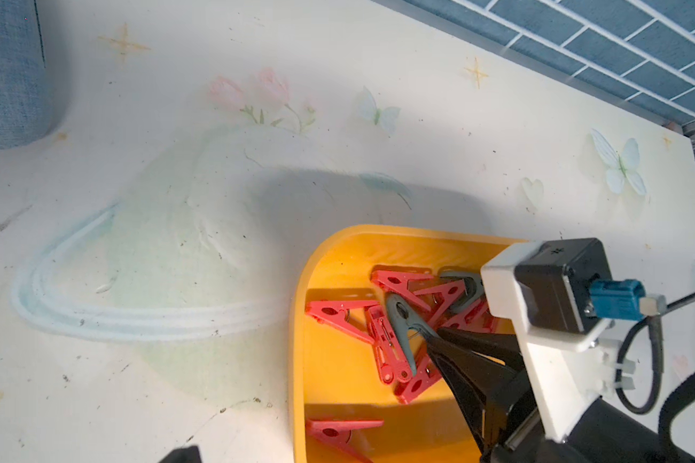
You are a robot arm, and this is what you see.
Counting only the direction the gripper points, the red clothespin located at (x=332, y=432) is ahead of the jaw tips by 0.105 m.
To line up with the red clothespin located at (x=332, y=432), the gripper must shift left.
